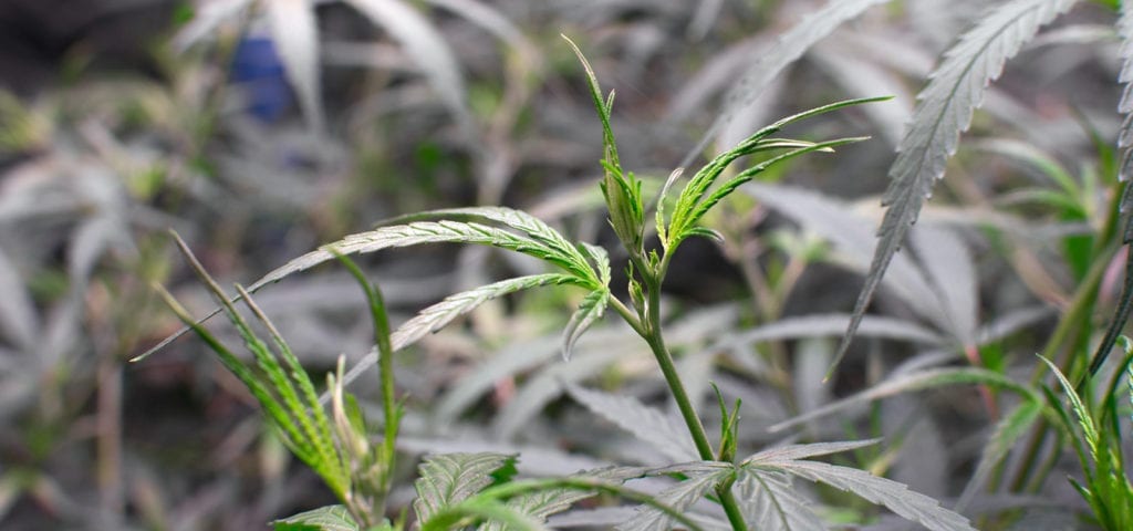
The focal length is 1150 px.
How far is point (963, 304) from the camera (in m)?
0.443
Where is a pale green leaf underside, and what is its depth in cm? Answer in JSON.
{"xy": [913, 385], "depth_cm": 36.9}
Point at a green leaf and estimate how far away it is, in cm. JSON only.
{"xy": [422, 238], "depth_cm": 26.3}
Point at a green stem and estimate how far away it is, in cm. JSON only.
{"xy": [1051, 351], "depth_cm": 40.0}
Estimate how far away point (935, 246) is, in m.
0.477
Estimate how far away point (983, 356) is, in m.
0.419
